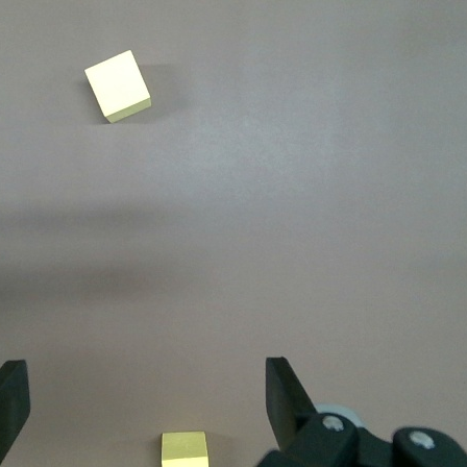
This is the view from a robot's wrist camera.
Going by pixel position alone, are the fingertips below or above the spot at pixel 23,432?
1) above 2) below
1

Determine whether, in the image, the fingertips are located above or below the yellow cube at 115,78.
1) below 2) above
1

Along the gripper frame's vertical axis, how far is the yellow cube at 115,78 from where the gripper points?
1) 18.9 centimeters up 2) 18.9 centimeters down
1

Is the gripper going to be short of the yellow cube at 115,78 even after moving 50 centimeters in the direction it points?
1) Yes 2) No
2

